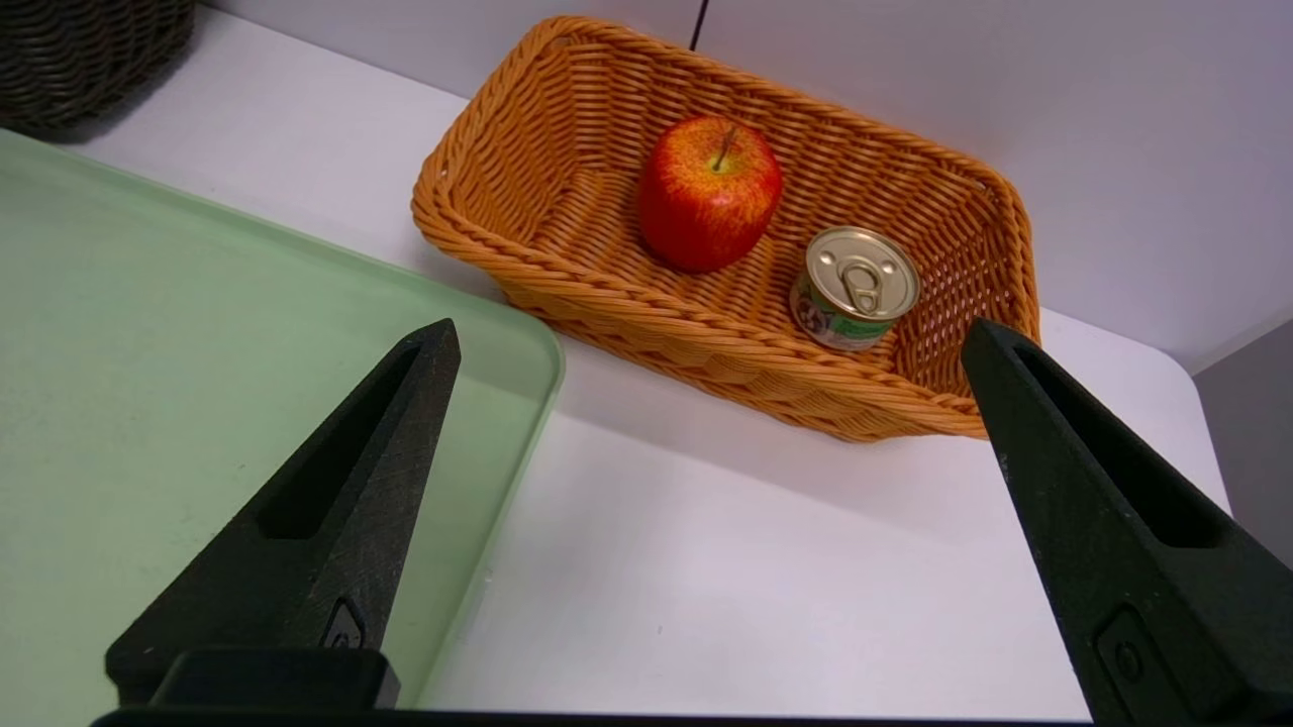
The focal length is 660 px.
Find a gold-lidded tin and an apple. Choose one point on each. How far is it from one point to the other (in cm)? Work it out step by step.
Gold-lidded tin: pixel (855, 291), depth: about 35.8 cm
Apple: pixel (711, 175), depth: about 34.0 cm
Gap across the image: about 9.9 cm
Depth gap = 35.8 - 34.0 = 1.8 cm
Distance = sqrt(gap across the image^2 + depth gap^2) = sqrt(9.9^2 + 1.8^2) = 10.1 cm
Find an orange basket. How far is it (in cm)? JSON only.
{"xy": [527, 183], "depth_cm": 36.9}
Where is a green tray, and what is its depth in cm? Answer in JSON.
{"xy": [199, 324], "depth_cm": 31.7}
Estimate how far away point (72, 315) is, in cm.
30.5
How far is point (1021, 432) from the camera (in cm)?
9.9
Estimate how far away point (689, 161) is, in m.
0.34
